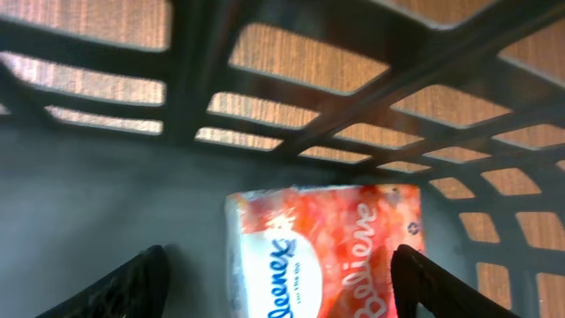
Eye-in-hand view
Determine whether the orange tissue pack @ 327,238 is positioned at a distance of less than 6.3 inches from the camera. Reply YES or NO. YES.
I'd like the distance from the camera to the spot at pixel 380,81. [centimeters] About 6.2 centimeters.
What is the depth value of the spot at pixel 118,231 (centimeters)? About 9.4 centimeters.
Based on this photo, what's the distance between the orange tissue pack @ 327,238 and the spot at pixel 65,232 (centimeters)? About 8.3 centimeters.
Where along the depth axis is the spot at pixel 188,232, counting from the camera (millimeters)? About 103 millimeters.
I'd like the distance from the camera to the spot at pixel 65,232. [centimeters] About 8.9 centimeters.
